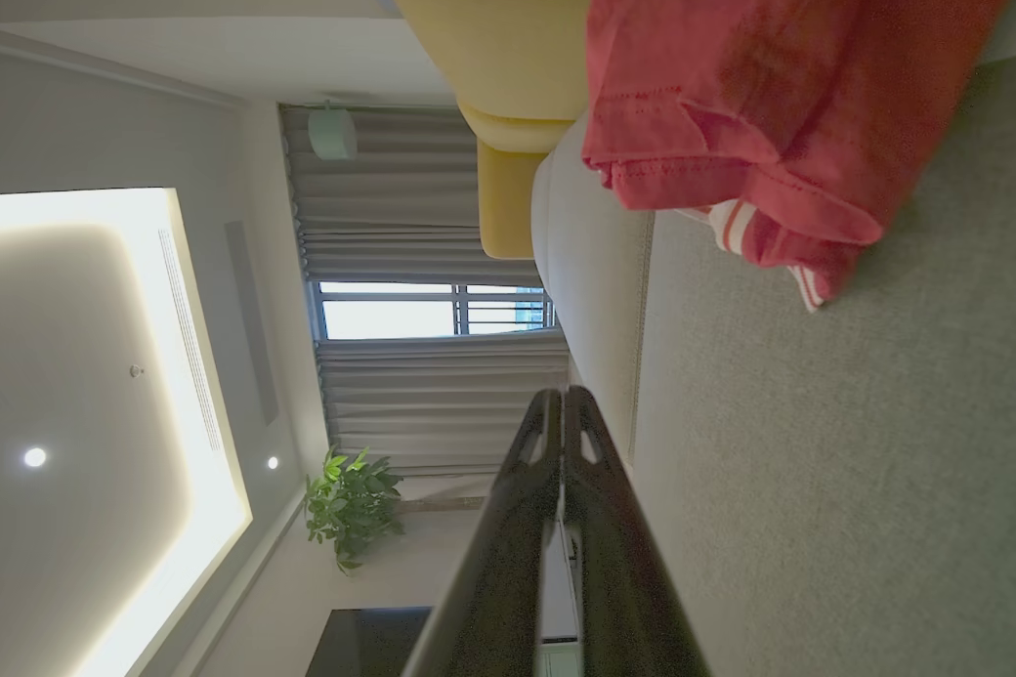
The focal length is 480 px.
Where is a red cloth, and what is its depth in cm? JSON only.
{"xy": [772, 102], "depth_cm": 11.1}
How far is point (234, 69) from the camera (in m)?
2.229
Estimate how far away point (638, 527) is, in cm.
6.8
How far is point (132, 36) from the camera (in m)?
1.643
